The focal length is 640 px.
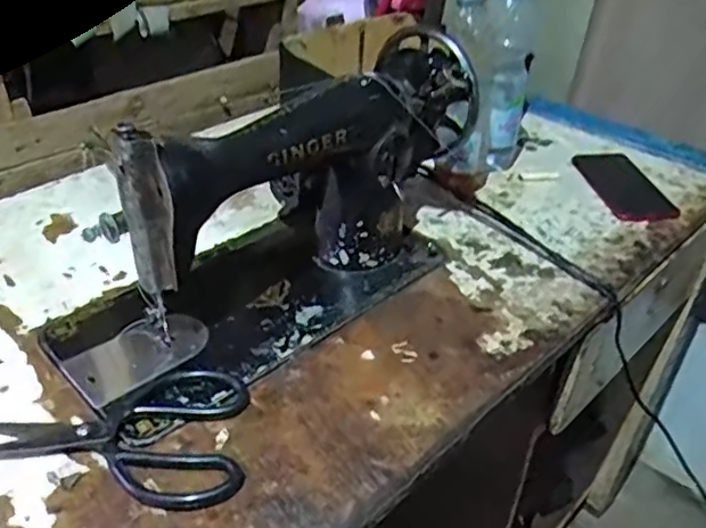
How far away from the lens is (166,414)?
494 millimetres

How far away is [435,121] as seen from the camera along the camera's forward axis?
2.062ft

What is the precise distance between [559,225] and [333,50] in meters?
0.42

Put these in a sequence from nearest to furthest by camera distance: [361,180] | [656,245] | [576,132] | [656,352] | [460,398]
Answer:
[460,398] → [361,180] → [656,245] → [576,132] → [656,352]

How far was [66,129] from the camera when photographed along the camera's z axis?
0.92 meters

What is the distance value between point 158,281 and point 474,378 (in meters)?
0.27

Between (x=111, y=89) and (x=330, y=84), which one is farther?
(x=111, y=89)

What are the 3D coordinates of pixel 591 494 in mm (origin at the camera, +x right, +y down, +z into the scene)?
(455, 440, 1227)

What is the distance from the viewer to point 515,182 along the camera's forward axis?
0.80 m

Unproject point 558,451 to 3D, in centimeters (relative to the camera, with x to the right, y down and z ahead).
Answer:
(36.2, 33.0, 113.4)

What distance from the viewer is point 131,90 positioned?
0.96 meters

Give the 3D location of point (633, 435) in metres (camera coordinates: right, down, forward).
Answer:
(0.499, 0.305, 1.143)

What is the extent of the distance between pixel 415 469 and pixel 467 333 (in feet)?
0.52

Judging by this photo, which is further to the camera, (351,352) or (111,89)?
(111,89)

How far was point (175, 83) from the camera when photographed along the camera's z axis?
39.51 inches

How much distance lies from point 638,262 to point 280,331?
381 millimetres

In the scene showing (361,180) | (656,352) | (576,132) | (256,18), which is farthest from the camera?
(256,18)

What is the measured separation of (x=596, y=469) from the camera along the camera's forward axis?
117.0cm

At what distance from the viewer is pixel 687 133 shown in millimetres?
1293

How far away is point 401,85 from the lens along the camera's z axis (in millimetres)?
609

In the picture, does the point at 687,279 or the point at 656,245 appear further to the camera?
the point at 687,279

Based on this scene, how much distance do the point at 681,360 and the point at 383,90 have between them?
0.85 m

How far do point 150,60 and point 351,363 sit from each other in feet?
2.13
